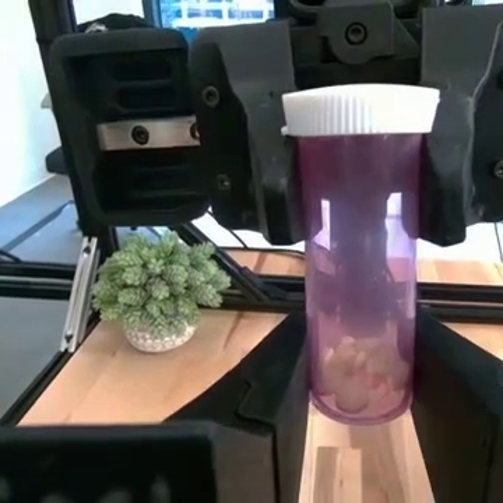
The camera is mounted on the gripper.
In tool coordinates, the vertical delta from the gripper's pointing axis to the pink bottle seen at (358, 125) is 1.9 inches up.
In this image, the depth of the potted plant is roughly 20.3 inches.
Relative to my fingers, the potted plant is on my left.
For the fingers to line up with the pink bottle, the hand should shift 0.1 inches left.
